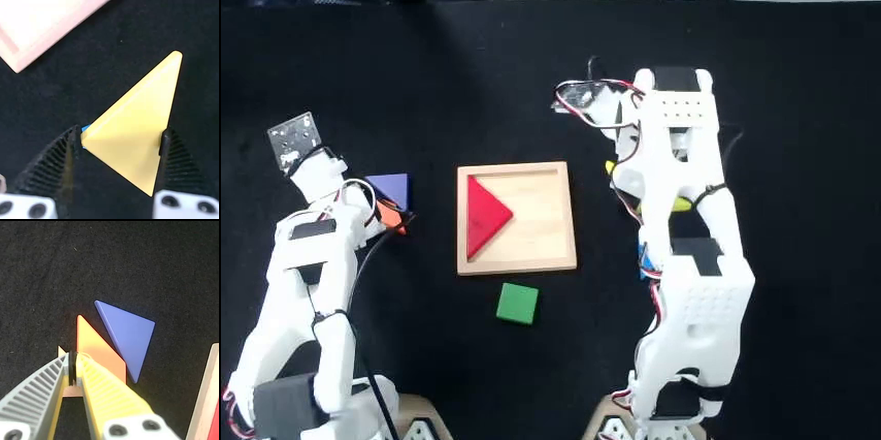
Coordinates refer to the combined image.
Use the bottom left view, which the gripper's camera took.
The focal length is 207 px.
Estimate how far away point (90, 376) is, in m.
0.11
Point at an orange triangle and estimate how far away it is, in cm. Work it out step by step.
Location: (97, 353)
Opposite edges: (76, 330), (126, 383)
Span in the image = sqrt((126 - 76)**2 + (383 - 330)**2) = 73 px
Physical span ~ 5.1 cm
Distance = focal length * physical span / span in the image = 207 * 5.1 / 73 = 14.5 cm
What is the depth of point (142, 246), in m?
0.17
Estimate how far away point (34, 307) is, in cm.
15.3
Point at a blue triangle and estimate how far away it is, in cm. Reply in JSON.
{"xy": [128, 335], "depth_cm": 15.1}
